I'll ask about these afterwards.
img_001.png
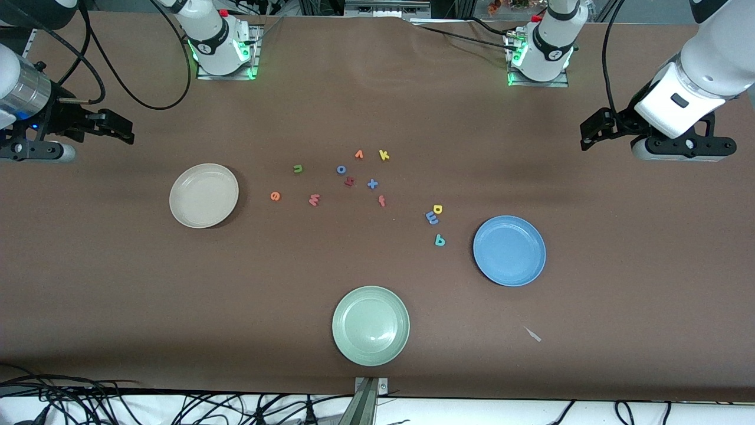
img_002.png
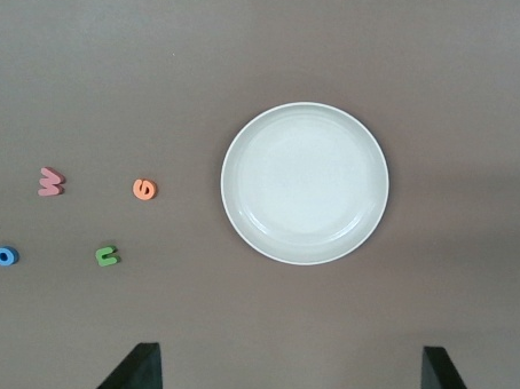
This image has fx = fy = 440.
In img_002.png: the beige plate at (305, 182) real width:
0.20 meters
